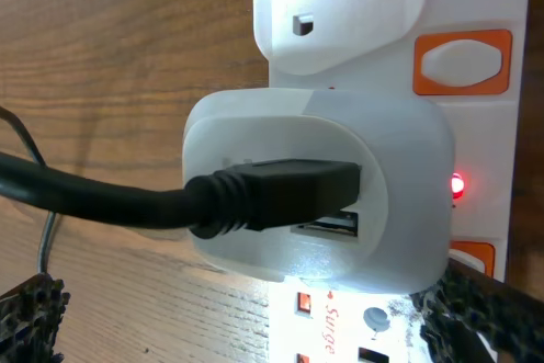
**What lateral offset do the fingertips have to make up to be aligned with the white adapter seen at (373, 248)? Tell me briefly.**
Roughly 1.2 inches right.

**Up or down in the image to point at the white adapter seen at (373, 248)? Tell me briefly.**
Up, in the camera frame.

